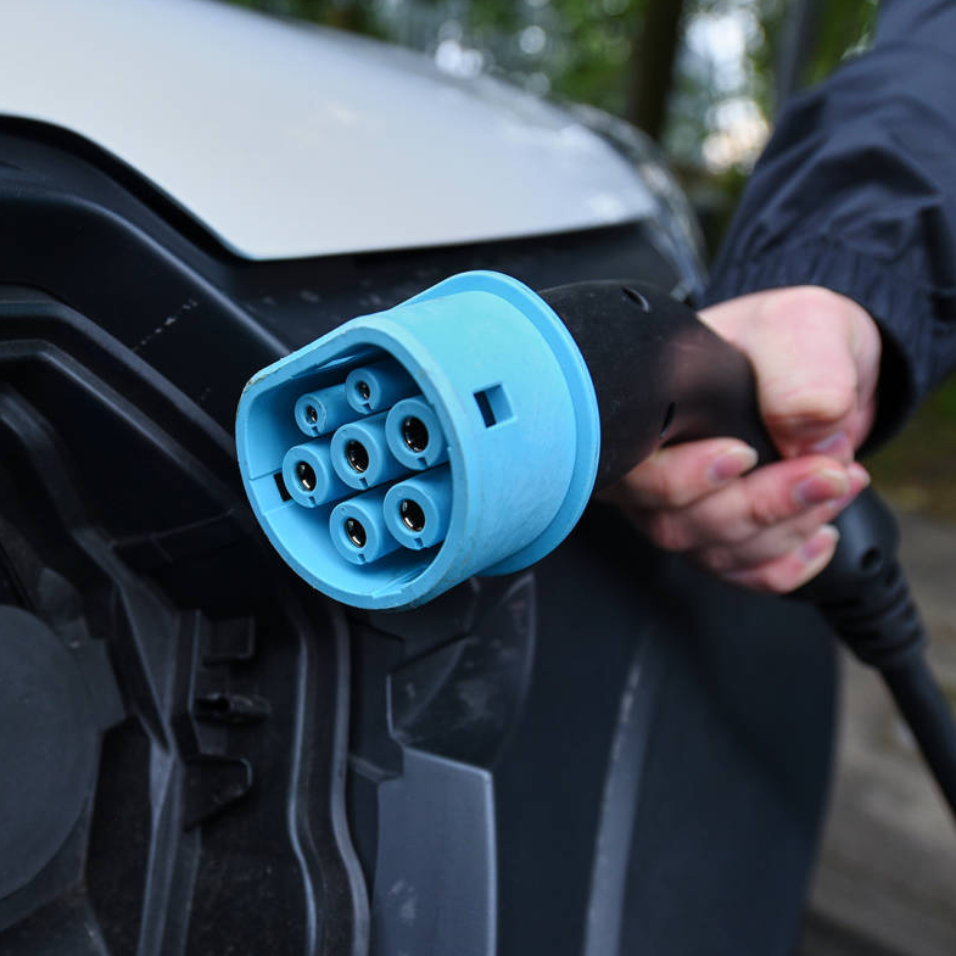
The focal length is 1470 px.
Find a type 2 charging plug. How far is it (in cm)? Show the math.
Location: (468, 430)
Edge pixels: (252, 502), (724, 344)
Size in pixels = sqrt((724 - 252)^2 + (502 - 344)^2) = 498 px
True size: about 12.2 cm
Distance from the camera = focal length * true size / size in pixels = 1470 * 12.2 / 498 = 36.0 cm
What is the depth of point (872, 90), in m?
0.547
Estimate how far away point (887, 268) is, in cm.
51.7
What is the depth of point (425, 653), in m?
0.447
